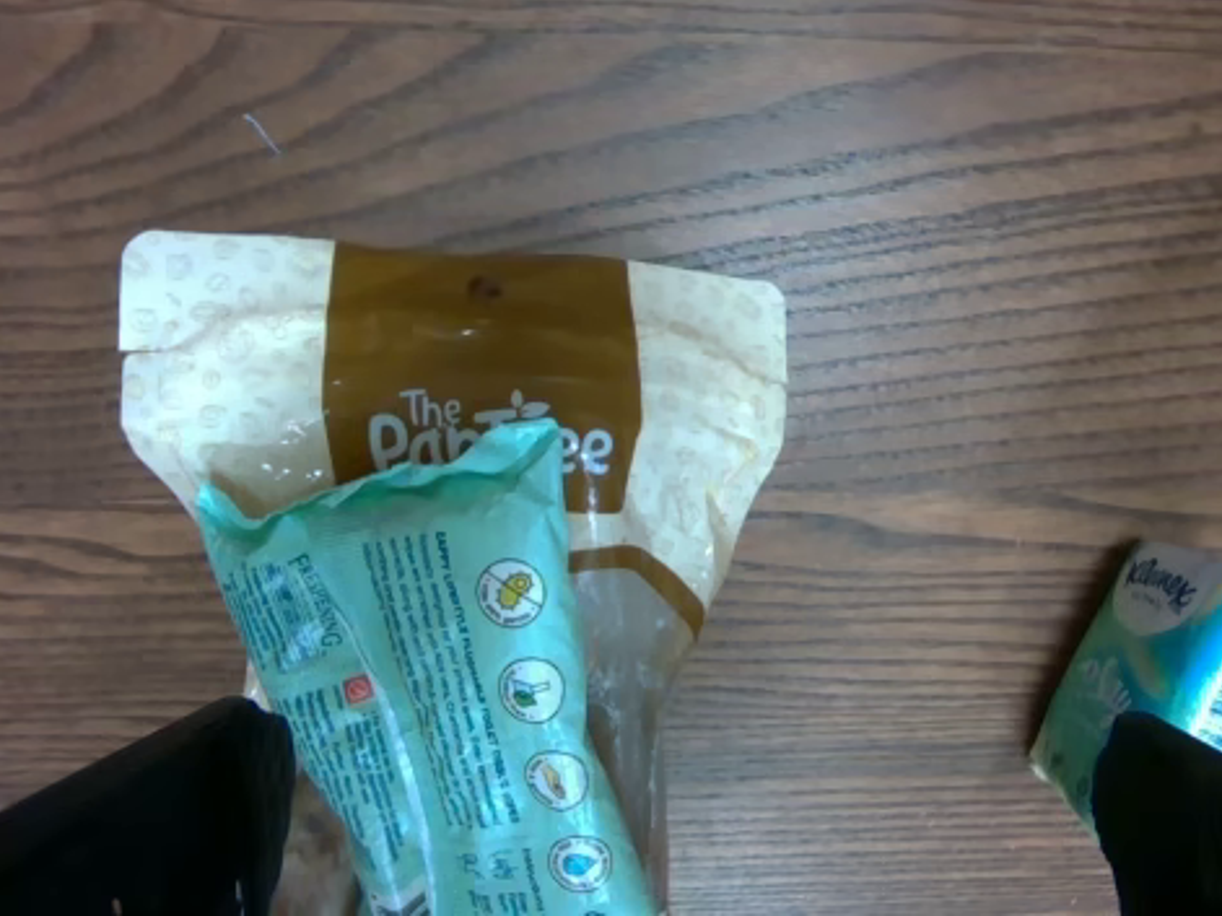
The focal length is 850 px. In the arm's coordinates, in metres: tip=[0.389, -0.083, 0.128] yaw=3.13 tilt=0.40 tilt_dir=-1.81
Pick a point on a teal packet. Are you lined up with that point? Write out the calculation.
Teal packet: at (1210, 642)
Going straight down, the gripper lands at: (639, 565)
Offset right in the picture: about 0.131 m
Offset up in the picture: about -0.016 m
Picture right, in the arm's axes = (cos(yaw), sin(yaw)) = (cos(3.13), sin(3.13)) = (-1.000, 0.012)
Picture up, in the arm's axes = (-sin(yaw), cos(yaw)) = (-0.012, -1.000)
Move = offset right * picture right + offset up * picture up = 0.131 * (-1.000, 0.012) + (-0.016) * (-0.012, -1.000) = (-0.131, 0.018) m
Goal = tip + move = (0.389, -0.083) + (-0.131, 0.018) = (0.258, -0.065) m
Distance to move = sqrt((-0.131)^2 + 0.018^2) = 0.132 m
Lined up (within 0.02 m)? 0.132 >= 0.02, so no
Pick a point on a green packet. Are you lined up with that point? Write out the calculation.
Green packet: at (398, 590)
Going straight down, the gripper lands at: (639, 565)
Offset right in the picture: about -0.047 m
Offset up in the picture: about 0.003 m
Picture right, in the arm's axes = (cos(yaw), sin(yaw)) = (cos(3.13), sin(3.13)) = (-1.000, 0.012)
Picture up, in the arm's axes = (-sin(yaw), cos(yaw)) = (-0.012, -1.000)
Move = offset right * picture right + offset up * picture up = -0.047 * (-1.000, 0.012) + 0.003 * (-0.012, -1.000) = (0.047, -0.004) m
Goal = tip + move = (0.389, -0.083) + (0.047, -0.004) = (0.436, -0.087) m
Distance to move = sqrt(0.047^2 + (-0.004)^2) = 0.047 m
Lined up (within 0.02 m)? 0.047 >= 0.02, so no
